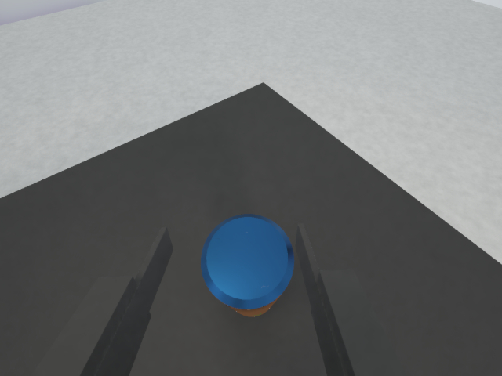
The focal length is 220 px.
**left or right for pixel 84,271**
Left

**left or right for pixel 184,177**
Left

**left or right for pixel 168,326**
Left

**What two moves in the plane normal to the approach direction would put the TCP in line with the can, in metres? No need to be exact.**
0.01 metres to the right, 0.01 metres down

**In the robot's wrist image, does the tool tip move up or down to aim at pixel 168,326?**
Down

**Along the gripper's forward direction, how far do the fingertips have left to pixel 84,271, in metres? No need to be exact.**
About 0.07 metres

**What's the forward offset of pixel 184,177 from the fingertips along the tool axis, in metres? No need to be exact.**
About 0.19 metres

